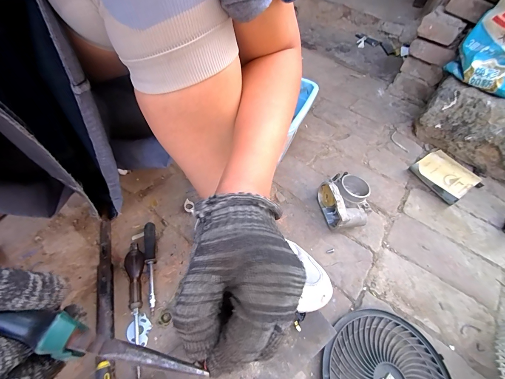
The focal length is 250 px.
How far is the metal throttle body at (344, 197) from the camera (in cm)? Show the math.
Edge pixels: (344, 172), (344, 229)
Actual span across the line of sight ≈ 12.9 cm
Span in pixels = 229 − 172 = 57 px
Distance from the camera = focal length × actual span / span in pixels = 250 × 12.9 / 57 = 56.6 cm
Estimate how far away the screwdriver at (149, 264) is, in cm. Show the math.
Edge pixels: (151, 222), (151, 315)
Actual span across the line of sight ≈ 17.1 cm
Span in pixels = 315 − 222 = 93 px
Distance from the camera = focal length × actual span / span in pixels = 250 × 17.1 / 93 = 46.0 cm
